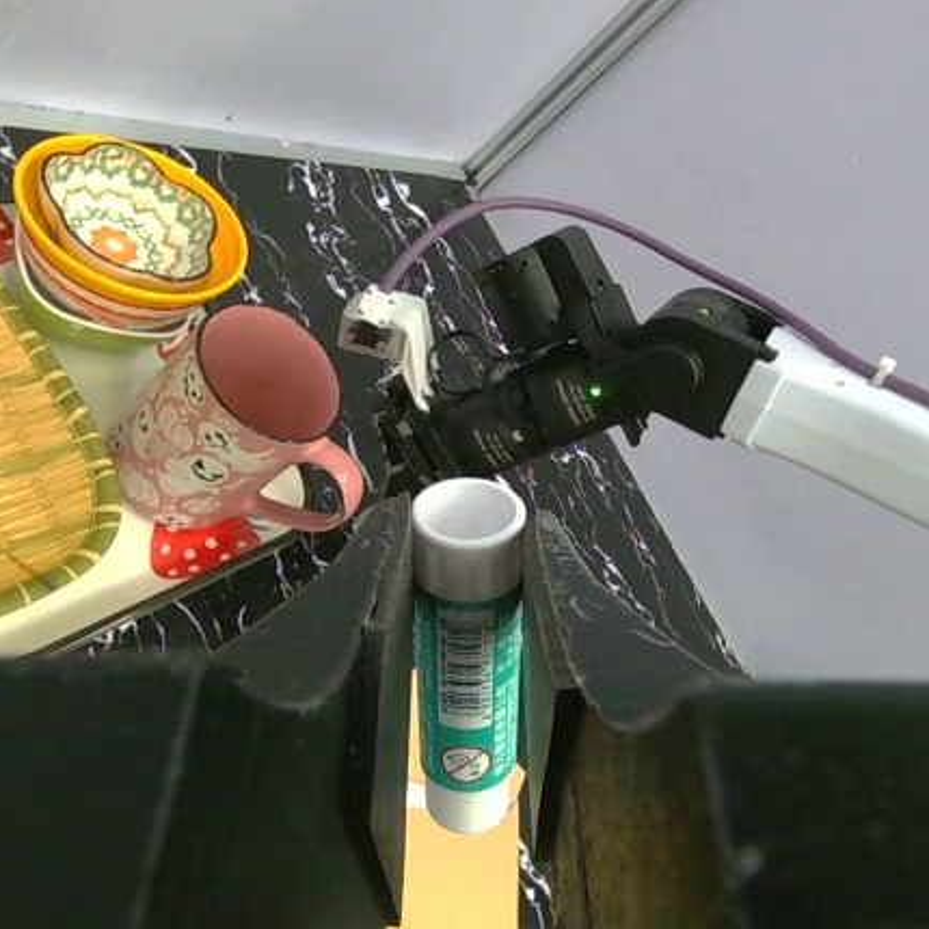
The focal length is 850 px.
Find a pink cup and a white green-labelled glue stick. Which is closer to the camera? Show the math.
Pink cup: pixel (238, 409), depth ≈ 42.5 cm
White green-labelled glue stick: pixel (469, 519), depth ≈ 14.3 cm
Comparison: 14.3 < 42.5
Closer: white green-labelled glue stick
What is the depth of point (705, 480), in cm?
91.3
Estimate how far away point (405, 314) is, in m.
0.493
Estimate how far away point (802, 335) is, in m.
0.463
